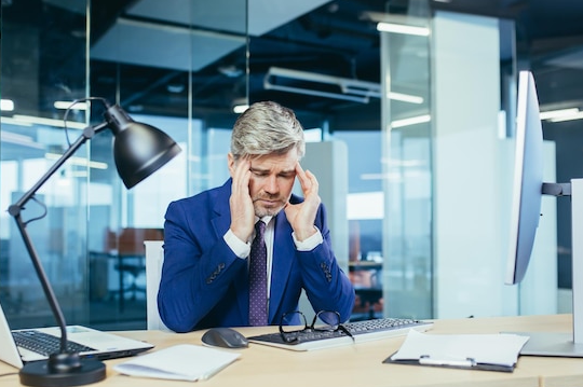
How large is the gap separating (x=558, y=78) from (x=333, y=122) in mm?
4377

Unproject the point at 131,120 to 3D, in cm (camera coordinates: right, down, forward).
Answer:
(-36, -16, 152)

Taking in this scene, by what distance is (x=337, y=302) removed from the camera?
2.24m

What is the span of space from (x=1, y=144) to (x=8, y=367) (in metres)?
2.78

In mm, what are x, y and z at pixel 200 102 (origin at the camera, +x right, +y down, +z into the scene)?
(-779, -774, 5820)

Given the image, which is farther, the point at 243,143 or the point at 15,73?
the point at 15,73

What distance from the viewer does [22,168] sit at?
4129mm

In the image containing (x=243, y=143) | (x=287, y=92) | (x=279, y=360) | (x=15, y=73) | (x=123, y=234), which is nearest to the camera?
(x=279, y=360)

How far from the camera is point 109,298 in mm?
7424

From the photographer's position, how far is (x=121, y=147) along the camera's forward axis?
1.49 meters

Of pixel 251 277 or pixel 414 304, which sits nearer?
pixel 251 277

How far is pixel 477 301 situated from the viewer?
537 centimetres

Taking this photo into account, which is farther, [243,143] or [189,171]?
[189,171]

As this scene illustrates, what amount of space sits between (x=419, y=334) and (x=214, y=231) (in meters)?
0.77

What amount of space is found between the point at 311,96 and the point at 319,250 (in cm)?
778

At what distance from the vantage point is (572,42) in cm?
632

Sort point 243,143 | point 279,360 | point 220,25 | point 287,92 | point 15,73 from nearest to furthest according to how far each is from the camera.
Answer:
point 279,360 < point 243,143 < point 15,73 < point 220,25 < point 287,92

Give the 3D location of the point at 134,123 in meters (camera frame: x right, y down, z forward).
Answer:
(-0.35, -0.16, 1.51)

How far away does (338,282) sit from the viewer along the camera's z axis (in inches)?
87.4

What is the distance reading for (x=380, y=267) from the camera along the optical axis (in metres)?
7.63

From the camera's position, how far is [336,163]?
17.5 feet

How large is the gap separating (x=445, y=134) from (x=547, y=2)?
5.67 ft

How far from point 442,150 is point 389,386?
4.19 metres
